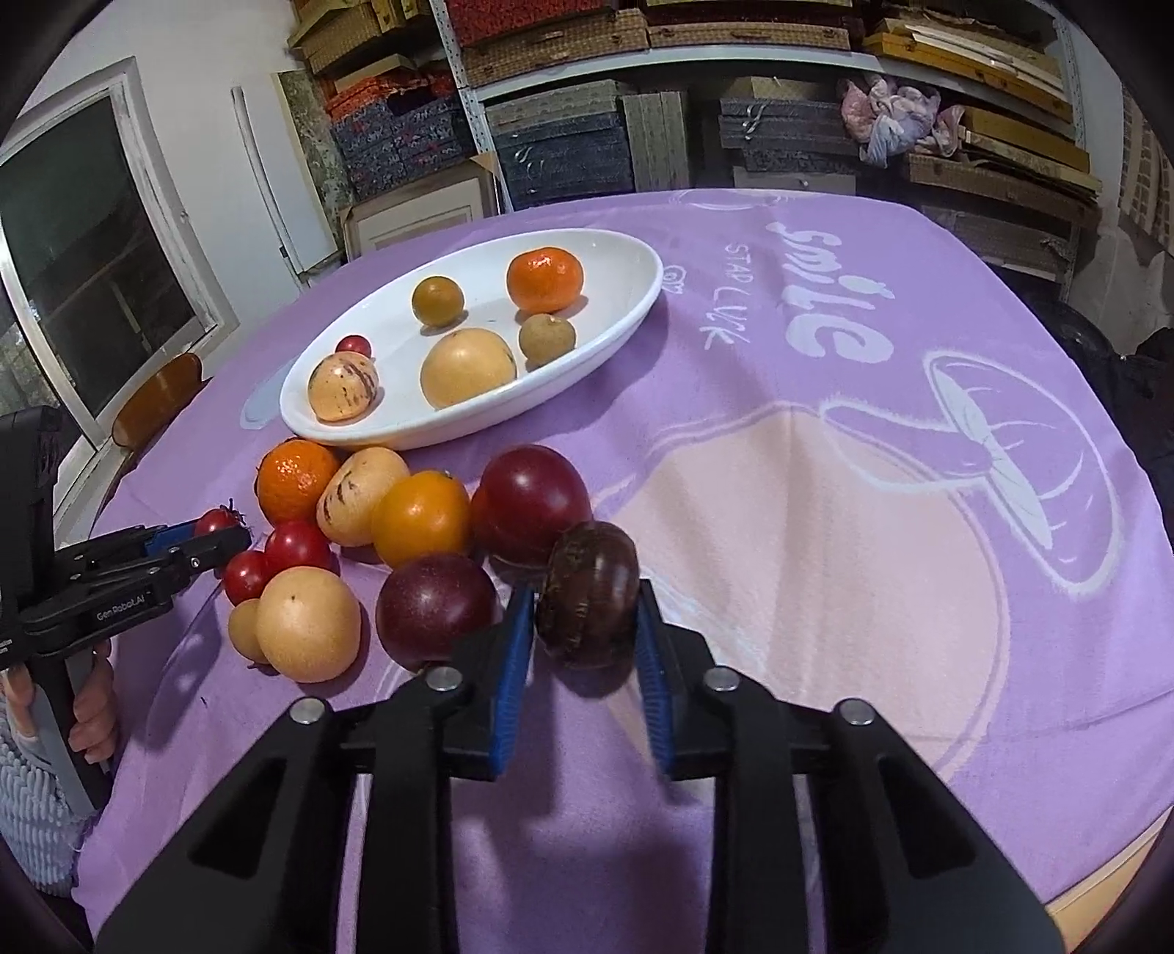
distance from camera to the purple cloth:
14 cm.
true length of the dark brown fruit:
4 cm.
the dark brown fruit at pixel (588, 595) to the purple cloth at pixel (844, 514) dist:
10 cm.
